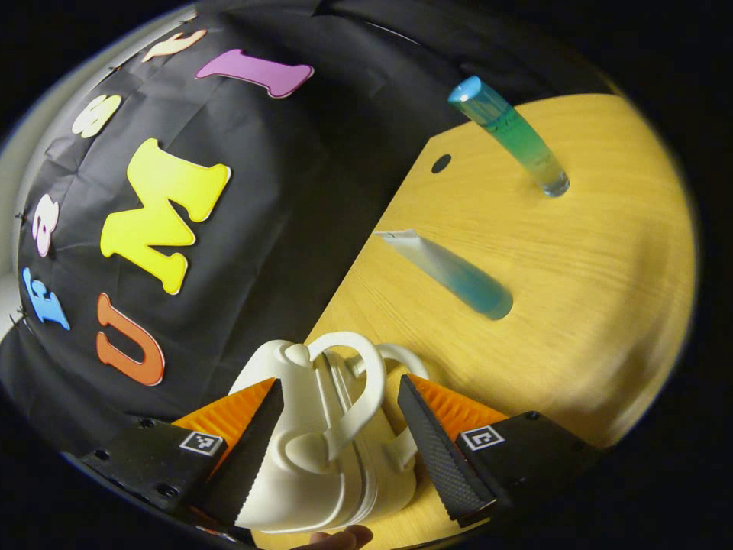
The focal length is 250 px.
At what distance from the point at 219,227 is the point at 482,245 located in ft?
1.556

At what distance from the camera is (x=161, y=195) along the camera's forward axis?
367mm

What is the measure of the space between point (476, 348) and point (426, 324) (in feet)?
0.270

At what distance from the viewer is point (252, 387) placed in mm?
113

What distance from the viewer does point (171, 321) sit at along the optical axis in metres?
0.441

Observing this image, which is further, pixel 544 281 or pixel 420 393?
pixel 544 281

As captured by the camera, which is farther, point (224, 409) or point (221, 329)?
point (221, 329)

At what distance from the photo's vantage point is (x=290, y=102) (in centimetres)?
39.5

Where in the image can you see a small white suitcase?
(306, 458)

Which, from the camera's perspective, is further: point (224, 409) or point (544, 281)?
point (544, 281)

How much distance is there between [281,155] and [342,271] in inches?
12.59

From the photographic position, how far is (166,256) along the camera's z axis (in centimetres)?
40.5

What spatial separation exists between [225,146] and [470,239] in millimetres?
504

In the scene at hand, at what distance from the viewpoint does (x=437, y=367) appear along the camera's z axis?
231 millimetres

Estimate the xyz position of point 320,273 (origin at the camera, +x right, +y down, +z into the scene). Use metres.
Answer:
(-0.101, -0.003, 0.527)

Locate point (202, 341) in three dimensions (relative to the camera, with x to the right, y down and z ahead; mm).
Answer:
(-395, 185, 477)

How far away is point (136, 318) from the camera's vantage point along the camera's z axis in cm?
40.6

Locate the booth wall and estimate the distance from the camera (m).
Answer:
(284, 228), 0.475 m

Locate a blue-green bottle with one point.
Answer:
[512,137]

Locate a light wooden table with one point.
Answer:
[581,306]

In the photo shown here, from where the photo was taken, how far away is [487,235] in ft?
0.872

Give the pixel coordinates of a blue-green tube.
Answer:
(451, 271)
